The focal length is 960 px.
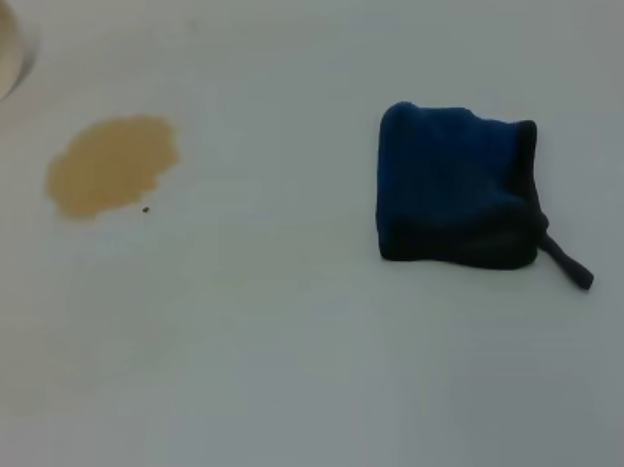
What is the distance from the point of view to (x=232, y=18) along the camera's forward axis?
0.708 meters

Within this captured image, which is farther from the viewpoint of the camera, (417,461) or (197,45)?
(197,45)

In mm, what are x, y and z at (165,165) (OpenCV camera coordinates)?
(-94, -44, 630)

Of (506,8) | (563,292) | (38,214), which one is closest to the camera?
(563,292)

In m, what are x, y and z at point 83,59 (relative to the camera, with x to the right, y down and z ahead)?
(-0.160, -0.122, 0.695)

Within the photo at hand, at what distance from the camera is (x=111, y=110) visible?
0.664m

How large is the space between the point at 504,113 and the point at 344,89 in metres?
0.108

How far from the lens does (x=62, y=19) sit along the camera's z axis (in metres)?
0.722

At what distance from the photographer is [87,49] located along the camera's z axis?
0.700m

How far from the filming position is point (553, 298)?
545 mm

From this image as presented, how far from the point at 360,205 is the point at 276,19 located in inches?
7.08

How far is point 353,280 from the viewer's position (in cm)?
56.4

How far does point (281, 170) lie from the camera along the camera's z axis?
24.39 inches

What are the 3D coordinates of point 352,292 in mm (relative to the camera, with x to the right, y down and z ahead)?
(24, 34, 560)

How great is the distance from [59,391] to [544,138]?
13.14 inches

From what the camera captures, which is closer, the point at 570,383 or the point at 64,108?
the point at 570,383

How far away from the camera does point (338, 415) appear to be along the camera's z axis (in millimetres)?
513

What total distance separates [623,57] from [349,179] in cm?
20.7

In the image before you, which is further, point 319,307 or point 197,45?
point 197,45

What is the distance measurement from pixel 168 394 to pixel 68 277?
0.347ft

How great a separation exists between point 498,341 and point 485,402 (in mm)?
39

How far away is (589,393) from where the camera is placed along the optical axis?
0.508m

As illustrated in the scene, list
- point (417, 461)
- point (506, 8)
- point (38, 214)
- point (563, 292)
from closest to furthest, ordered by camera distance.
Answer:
point (417, 461), point (563, 292), point (38, 214), point (506, 8)
